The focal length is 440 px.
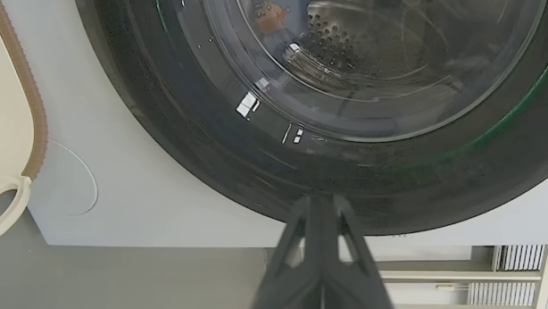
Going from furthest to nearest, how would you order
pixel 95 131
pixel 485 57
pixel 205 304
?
pixel 205 304
pixel 95 131
pixel 485 57

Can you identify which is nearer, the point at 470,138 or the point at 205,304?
the point at 470,138

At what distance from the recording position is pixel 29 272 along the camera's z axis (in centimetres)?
60.5

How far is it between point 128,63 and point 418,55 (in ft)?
0.848

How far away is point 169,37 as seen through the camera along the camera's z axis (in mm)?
371

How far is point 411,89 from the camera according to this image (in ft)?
1.320

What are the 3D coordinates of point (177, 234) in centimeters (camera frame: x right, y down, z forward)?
(-11.1, 9.3, 53.2)

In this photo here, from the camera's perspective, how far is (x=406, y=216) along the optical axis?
15.78 inches

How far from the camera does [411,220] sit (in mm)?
401

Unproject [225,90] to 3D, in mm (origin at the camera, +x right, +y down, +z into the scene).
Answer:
(-43, -57, 399)

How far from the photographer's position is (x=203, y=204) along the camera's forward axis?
0.500 m

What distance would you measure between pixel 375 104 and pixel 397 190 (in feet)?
0.285

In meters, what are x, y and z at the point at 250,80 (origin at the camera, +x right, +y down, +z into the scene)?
(-0.021, -0.069, 0.412)

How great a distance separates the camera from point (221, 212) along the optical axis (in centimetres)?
50.1

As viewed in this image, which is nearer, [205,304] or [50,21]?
[50,21]

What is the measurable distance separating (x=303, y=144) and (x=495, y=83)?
18.4 centimetres

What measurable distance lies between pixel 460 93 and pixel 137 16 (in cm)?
28.8

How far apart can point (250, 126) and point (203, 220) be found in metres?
0.156

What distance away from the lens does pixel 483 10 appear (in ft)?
1.158

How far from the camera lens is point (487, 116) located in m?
0.360

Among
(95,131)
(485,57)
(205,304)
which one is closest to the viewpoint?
(485,57)

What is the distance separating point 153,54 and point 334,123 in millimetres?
174

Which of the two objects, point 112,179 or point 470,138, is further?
point 112,179
